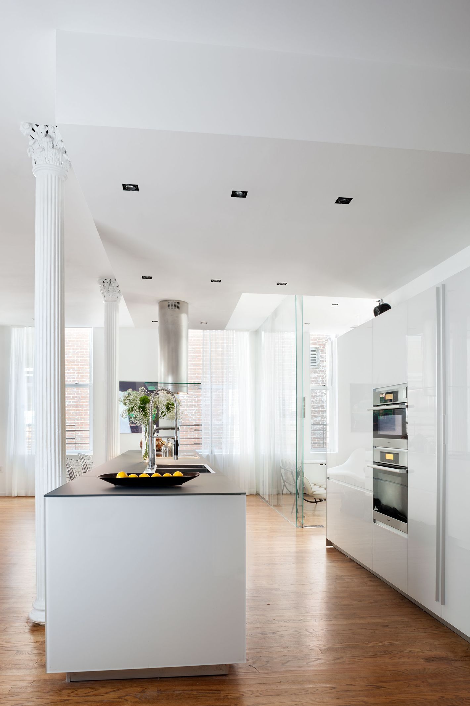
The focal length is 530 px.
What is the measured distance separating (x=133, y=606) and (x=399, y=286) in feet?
12.0

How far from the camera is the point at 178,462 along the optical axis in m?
4.76

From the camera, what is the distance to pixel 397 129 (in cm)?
246

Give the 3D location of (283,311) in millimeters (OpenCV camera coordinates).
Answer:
(655, -569, 7180)

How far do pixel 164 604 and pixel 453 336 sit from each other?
2.23 metres

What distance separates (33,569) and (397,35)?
4572mm

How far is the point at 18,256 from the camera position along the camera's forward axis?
529 centimetres

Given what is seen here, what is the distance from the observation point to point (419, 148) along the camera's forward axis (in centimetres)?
246

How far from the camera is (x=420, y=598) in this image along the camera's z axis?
3.47m

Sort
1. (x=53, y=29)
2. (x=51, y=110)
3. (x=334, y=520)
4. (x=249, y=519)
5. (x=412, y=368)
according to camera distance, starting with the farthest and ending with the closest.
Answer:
1. (x=249, y=519)
2. (x=334, y=520)
3. (x=412, y=368)
4. (x=51, y=110)
5. (x=53, y=29)

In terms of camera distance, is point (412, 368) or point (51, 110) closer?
point (51, 110)

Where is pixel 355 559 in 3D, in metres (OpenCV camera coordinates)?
(1.06, 1.80, 4.62)

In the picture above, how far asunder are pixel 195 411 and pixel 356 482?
478 centimetres

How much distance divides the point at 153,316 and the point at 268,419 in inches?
102

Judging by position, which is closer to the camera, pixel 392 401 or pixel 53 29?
pixel 53 29

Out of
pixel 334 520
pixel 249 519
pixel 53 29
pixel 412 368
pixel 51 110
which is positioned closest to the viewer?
pixel 53 29

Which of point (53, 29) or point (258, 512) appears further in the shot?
point (258, 512)

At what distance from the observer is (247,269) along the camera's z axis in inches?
176

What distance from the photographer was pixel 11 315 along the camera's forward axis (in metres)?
8.33

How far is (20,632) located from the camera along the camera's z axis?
3125mm

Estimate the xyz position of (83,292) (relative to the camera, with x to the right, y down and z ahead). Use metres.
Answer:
(-2.05, -0.82, 7.18)

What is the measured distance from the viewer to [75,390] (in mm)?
9438

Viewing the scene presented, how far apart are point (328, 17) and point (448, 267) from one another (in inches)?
99.6
